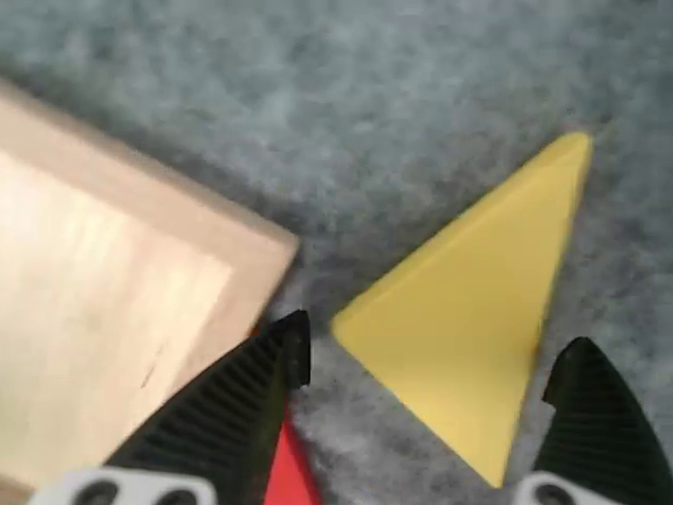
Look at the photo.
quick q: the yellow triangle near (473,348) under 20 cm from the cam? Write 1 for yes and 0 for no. 1
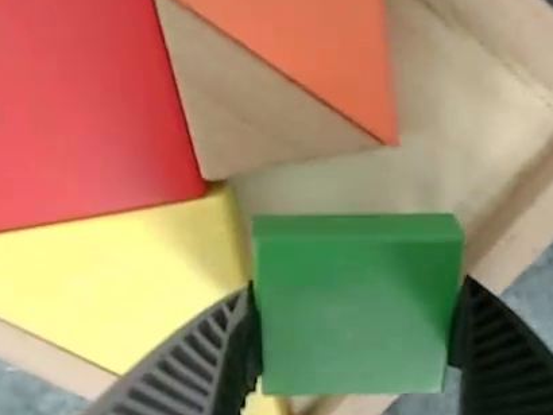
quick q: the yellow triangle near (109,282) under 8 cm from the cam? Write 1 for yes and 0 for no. 0
